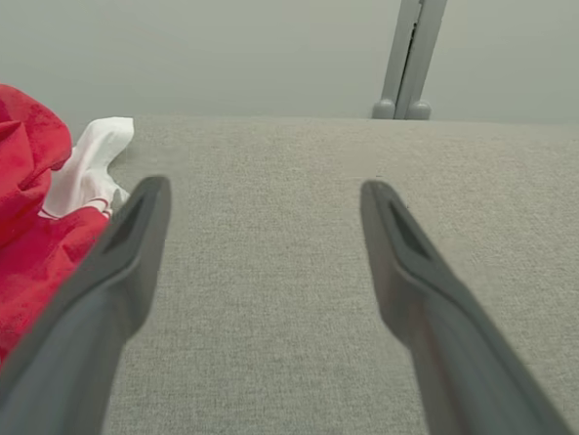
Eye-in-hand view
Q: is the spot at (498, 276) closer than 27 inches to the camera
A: Yes.
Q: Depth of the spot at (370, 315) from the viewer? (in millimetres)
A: 292 millimetres.
